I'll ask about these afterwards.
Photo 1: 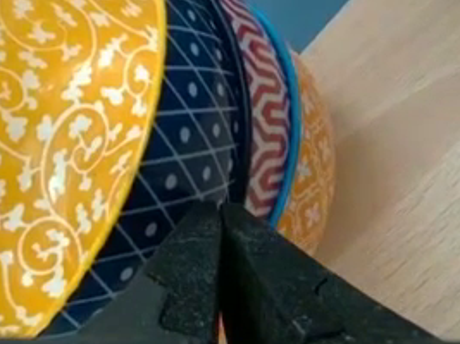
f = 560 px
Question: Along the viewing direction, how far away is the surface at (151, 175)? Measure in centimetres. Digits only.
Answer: 10

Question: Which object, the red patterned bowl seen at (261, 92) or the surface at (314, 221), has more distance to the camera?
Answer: surface at (314, 221)

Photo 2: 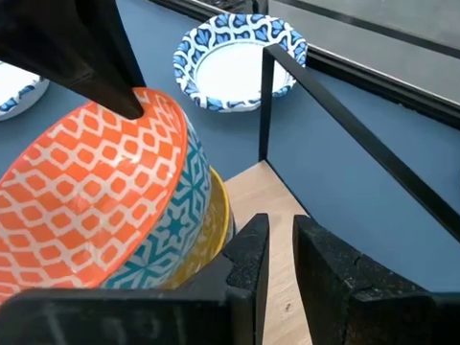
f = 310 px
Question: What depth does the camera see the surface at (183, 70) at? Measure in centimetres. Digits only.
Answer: 42

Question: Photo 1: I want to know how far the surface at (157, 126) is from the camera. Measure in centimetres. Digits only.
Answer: 10

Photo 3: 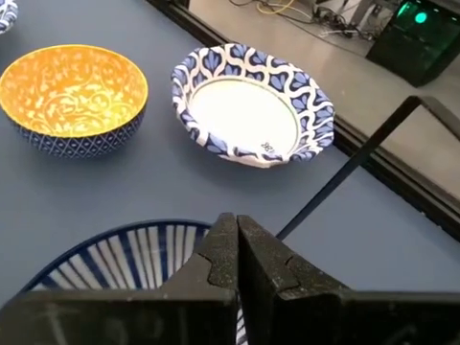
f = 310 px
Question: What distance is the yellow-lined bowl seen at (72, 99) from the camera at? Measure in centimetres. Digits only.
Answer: 31

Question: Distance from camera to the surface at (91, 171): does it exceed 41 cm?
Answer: no

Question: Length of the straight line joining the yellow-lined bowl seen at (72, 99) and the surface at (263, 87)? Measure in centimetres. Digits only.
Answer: 23

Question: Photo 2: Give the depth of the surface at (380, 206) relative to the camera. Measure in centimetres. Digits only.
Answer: 33

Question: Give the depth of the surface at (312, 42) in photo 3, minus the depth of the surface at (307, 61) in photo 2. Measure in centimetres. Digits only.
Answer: 213

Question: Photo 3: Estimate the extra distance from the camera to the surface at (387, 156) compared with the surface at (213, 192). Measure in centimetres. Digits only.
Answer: 8

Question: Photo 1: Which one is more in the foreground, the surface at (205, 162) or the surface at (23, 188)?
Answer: surface at (205, 162)

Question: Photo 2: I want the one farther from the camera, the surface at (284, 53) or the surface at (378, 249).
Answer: surface at (378, 249)

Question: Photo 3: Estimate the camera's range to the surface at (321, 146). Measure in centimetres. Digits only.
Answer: 31

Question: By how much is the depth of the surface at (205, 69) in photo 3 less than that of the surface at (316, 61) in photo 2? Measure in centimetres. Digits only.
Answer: 7

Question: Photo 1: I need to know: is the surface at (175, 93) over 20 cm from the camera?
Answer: no

